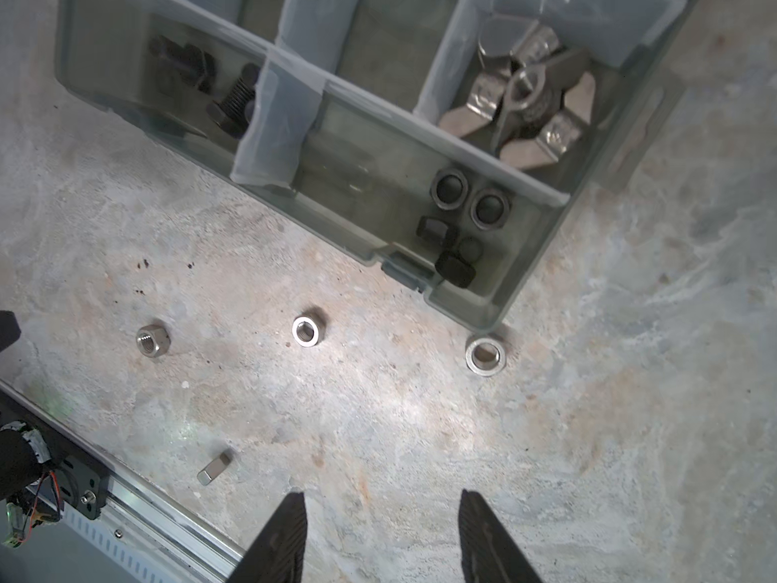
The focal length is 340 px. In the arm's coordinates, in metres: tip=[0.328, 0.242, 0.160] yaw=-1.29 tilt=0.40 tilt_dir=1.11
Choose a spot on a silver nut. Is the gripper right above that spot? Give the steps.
Silver nut: at (152, 339)
Spot straight below the gripper: (440, 355)
Offset right in the image ≈ -0.242 m
Offset up in the image ≈ -0.003 m
Image right, in the arm's axes = (cos(yaw), sin(yaw)) = (cos(-1.29), sin(-1.29)) = (0.277, -0.961)
Image up, in the arm's axes = (-sin(yaw), cos(yaw)) = (0.961, 0.277)
Move = offset right × image right + offset up × image up = -0.242 × (0.277, -0.961) + (-0.003) × (0.961, 0.277) = (-0.070, 0.232) m
Goal = tip + move = (0.328, 0.242) + (-0.070, 0.232) = (0.258, 0.474) m
Distance to move = √((-0.070)² + 0.232²) = 0.242 m
Lined up (within 0.02 m)? 0.242 ≥ 0.02, so no
